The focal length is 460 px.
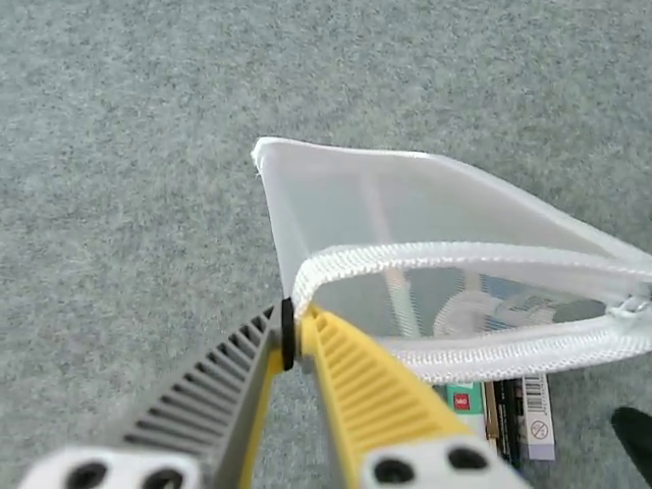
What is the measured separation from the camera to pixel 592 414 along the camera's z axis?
29.2 centimetres

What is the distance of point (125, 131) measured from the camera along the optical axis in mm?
323

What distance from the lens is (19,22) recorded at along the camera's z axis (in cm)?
34.1

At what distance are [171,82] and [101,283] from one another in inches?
5.95

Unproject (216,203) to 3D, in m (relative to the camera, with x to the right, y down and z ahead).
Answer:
(-0.067, -0.025, 0.313)

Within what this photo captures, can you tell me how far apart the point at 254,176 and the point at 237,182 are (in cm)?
1.2

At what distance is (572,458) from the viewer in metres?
0.284

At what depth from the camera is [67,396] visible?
0.275 meters

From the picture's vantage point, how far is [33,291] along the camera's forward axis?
289 mm

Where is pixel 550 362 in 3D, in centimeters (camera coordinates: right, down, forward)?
(7.0, 3.6, 13.9)

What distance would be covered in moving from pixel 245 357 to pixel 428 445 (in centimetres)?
4.4

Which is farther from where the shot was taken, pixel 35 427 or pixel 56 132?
pixel 56 132

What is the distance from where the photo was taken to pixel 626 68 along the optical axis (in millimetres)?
365

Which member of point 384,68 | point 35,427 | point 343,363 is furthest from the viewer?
point 384,68

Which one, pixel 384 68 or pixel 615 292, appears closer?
pixel 615 292

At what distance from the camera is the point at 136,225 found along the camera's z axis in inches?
12.01

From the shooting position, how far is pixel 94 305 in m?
0.290

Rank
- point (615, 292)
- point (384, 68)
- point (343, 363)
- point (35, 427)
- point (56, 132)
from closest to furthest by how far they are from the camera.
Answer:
point (343, 363) → point (615, 292) → point (35, 427) → point (56, 132) → point (384, 68)

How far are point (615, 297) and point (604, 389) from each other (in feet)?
0.651

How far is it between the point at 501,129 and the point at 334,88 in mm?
127

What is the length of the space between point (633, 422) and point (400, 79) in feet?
0.902

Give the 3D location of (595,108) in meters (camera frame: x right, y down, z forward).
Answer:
(0.213, -0.100, 0.353)

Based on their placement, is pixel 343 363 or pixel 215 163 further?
pixel 215 163
